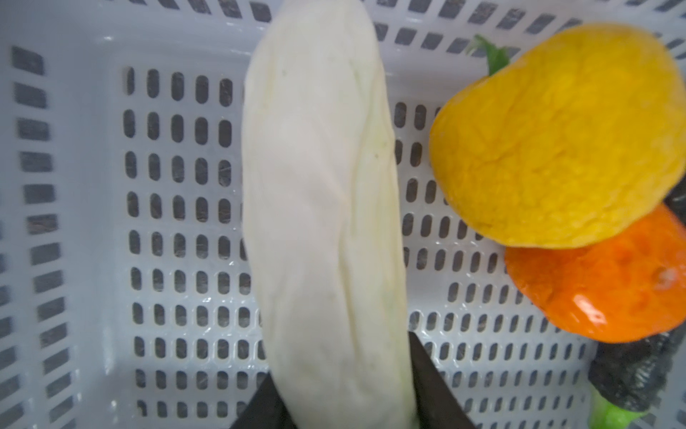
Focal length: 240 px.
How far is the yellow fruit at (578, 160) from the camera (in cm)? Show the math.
Real size: about 5.2 cm
Endpoints: (518, 59), (620, 231)
Size in the image = sqrt((620 - 518)^2 + (231 - 59)^2) = 200 px
Distance = focal length * real size / size in the image = 240 * 5.2 / 200 = 6.2 cm
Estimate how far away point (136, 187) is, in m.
0.102
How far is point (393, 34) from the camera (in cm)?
9.0
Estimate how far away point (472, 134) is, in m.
0.074
